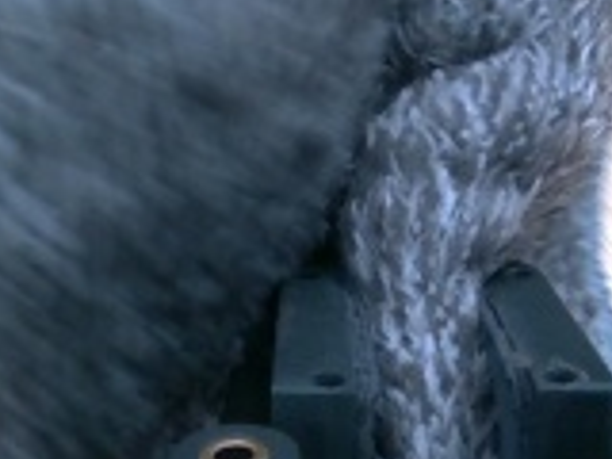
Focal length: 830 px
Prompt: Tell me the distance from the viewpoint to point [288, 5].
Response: 0.079 meters

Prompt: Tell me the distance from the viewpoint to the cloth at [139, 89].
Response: 0.078 meters

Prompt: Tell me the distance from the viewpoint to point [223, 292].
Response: 0.085 meters

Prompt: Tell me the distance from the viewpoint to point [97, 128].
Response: 0.079 meters

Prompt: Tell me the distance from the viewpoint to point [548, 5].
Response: 0.088 meters

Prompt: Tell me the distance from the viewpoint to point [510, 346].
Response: 0.079 meters

